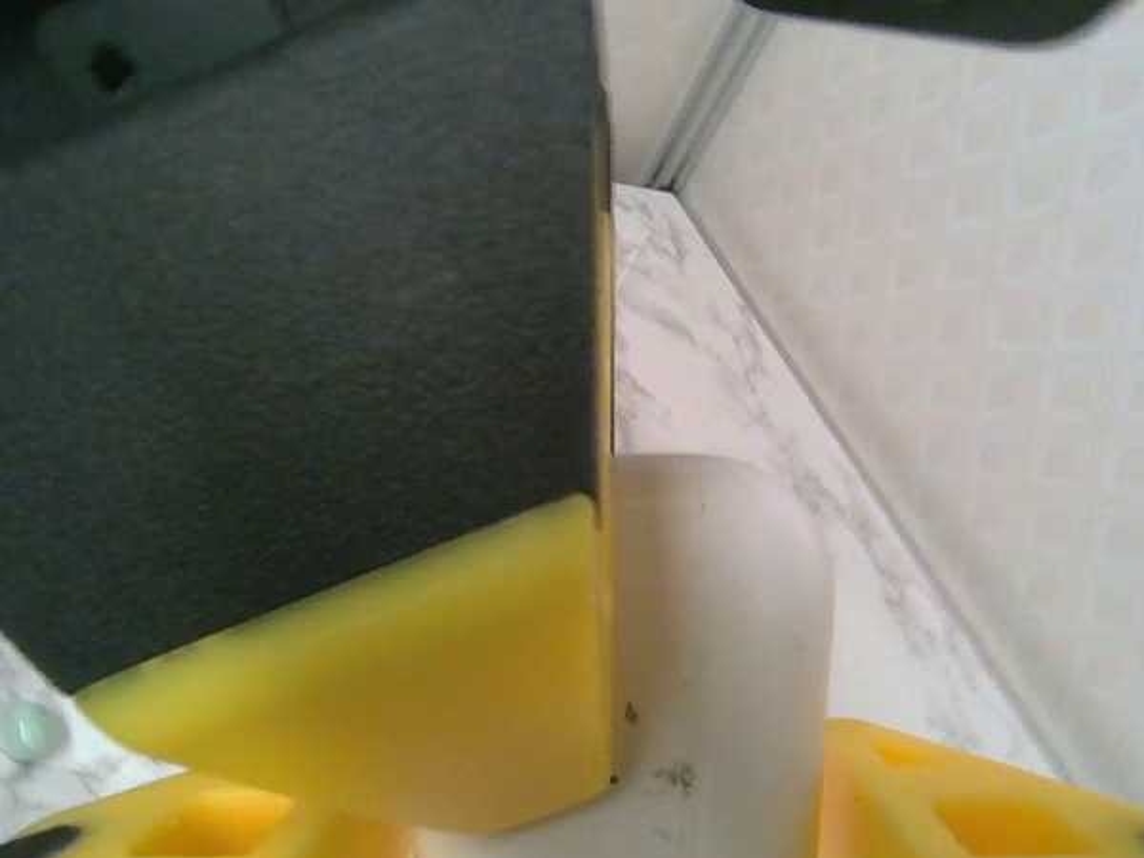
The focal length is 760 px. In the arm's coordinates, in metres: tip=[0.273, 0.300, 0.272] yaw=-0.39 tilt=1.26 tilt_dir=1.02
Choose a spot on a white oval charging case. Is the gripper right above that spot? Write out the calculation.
White oval charging case: pixel (706, 820)
Spot straight below the gripper: (613, 749)
Error right in the picture ≈ 0.001 m
Error up in the picture ≈ -0.014 m
Picture right, in the arm's axes = (cos(yaw), sin(yaw)) = (cos(-0.39), sin(-0.39)) = (0.925, -0.380)
Picture up, in the arm's axes = (-sin(yaw), cos(yaw)) = (0.380, 0.925)
Move = error right × picture right + error up × picture up = 0.001 × (0.925, -0.380) + (-0.014) × (0.380, 0.925) = (-0.004, -0.013) m
Goal = tip + move = (0.273, 0.300) + (-0.004, -0.013) = (0.269, 0.287) m
Distance to move = √((-0.004)² + (-0.013)²) = 0.014 m
Lined up (within 0.02 m)? 0.014 < 0.02, so yes
